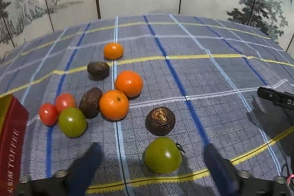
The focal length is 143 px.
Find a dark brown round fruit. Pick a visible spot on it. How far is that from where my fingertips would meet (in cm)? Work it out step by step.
Where the fingertips would meet: at (151, 141), depth: about 13.1 cm
Dark brown round fruit: at (160, 121), depth: about 15.8 cm
Forward = object depth - fingertip depth = 15.8 - 13.1 = 2.7 cm
Right of the fingertips: about 1.0 cm
Down from the fingertips: about -1.6 cm
Straight-line distance = sqrt(forward^2 + right^2 + down^2) = sqrt(2.7^2 + 1.0^2 + (-1.6)^2) = 3.3 cm
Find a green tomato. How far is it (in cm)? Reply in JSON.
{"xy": [162, 155], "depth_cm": 12.2}
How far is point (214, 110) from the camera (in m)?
0.193
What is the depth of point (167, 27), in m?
0.388
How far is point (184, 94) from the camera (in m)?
0.211
